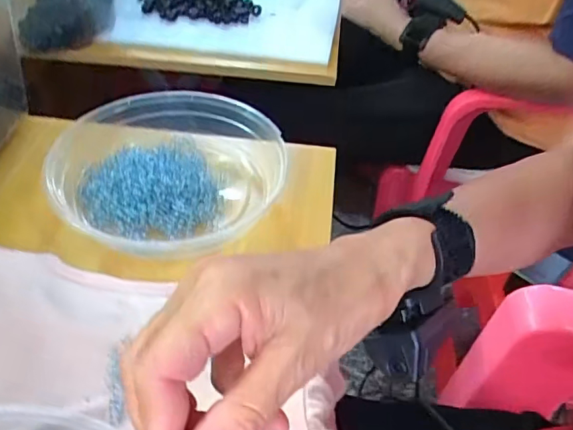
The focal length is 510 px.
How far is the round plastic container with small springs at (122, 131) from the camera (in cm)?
45.2
